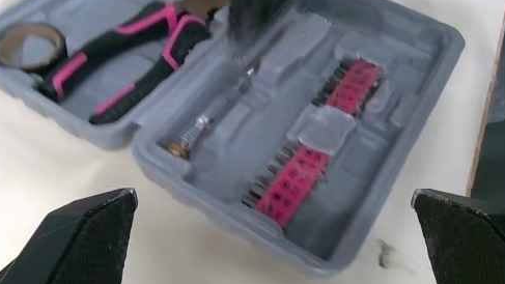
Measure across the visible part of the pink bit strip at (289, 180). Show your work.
Actual size ~ 1.6 cm
Edges: (279, 173), (307, 193)
Size in pixels = sqrt((307 - 279)**2 + (193 - 173)**2) = 34 px
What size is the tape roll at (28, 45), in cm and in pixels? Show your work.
Actual size ~ 4.3 cm
Edges: (0, 38), (67, 56)
Size in pixels = sqrt((67 - 0)**2 + (56 - 38)**2) = 69 px
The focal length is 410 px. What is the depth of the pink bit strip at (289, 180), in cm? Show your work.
Distance = focal length * actual size / size in pixels = 410 * 1.6 / 34 = 19.3 cm
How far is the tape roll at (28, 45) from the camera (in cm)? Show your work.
Distance = focal length * actual size / size in pixels = 410 * 4.3 / 69 = 25.6 cm
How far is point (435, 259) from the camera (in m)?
0.10
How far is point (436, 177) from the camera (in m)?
0.23
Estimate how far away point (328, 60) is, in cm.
25.5
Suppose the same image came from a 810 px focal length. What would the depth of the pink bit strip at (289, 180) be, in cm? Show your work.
Distance = focal length * actual size / size in pixels = 810 * 1.6 / 34 = 38.1 cm
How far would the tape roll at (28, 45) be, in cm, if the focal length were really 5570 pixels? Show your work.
Distance = focal length * actual size / size in pixels = 5570 * 4.3 / 69 = 347.1 cm
